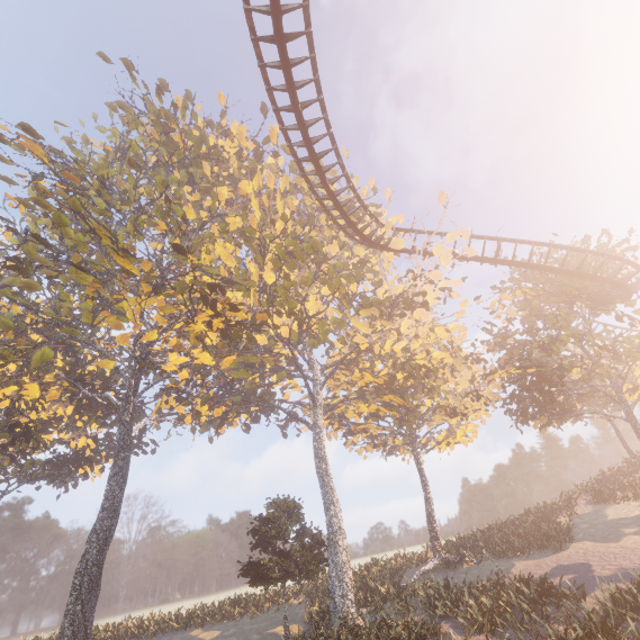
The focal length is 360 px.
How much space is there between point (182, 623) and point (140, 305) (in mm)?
21055

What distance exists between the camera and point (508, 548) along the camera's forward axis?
24.7m

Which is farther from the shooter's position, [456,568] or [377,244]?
[456,568]

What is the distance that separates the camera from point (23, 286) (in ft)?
64.1

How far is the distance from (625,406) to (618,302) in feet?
25.5

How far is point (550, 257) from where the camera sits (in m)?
25.1

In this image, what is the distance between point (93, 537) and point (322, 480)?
12829mm

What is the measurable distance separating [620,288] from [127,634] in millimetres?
38262

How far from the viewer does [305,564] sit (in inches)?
789

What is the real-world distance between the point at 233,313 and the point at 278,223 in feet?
22.8

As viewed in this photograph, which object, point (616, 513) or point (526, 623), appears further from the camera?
point (616, 513)

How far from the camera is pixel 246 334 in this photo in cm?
2401

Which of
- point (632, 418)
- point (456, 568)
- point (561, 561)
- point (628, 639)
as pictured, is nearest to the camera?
point (628, 639)

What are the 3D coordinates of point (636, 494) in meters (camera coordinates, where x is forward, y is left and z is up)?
(27.94, -25.11, -13.76)

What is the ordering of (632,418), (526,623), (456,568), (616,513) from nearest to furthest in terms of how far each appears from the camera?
1. (526,623)
2. (632,418)
3. (456,568)
4. (616,513)

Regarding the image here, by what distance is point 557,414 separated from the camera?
24.4 metres

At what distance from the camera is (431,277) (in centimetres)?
2431

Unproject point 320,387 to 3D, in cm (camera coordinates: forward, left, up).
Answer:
(2709, -5, -499)

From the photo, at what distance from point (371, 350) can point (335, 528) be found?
51.1 feet

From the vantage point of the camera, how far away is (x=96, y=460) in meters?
32.9

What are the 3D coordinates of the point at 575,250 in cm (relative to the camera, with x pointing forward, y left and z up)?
(2051, -1504, 414)

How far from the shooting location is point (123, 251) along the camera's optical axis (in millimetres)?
18787

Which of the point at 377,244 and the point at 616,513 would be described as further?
the point at 616,513
